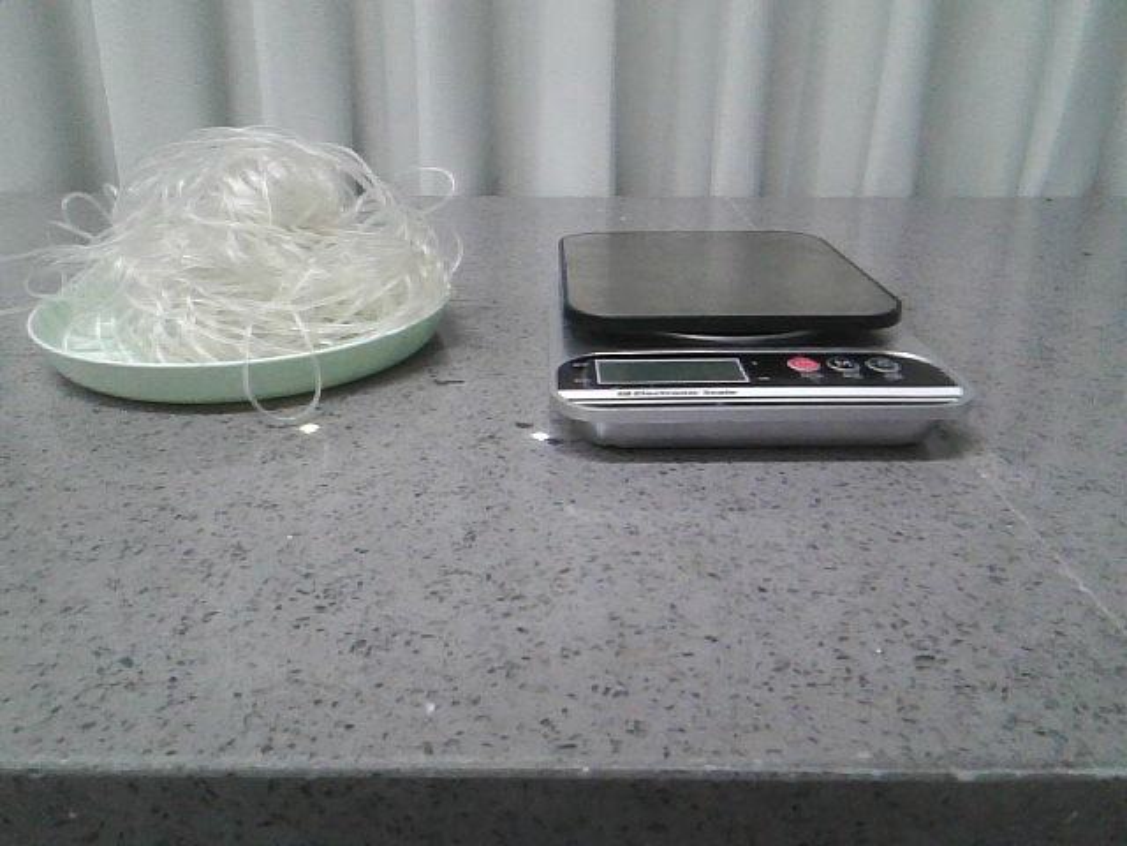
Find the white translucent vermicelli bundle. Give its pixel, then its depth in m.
(240, 244), 0.343 m
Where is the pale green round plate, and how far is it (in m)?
(203, 348), 0.343 m
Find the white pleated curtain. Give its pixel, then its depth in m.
(520, 99), 0.804 m
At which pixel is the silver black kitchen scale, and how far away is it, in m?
(722, 341), 0.343 m
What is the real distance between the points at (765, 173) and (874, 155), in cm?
9.7
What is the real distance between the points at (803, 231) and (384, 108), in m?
0.412
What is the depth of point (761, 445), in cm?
29.9
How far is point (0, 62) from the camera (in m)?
0.747
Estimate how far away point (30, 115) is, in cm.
76.7
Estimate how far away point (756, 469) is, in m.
0.300
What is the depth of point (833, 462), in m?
0.302
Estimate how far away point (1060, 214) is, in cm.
76.4
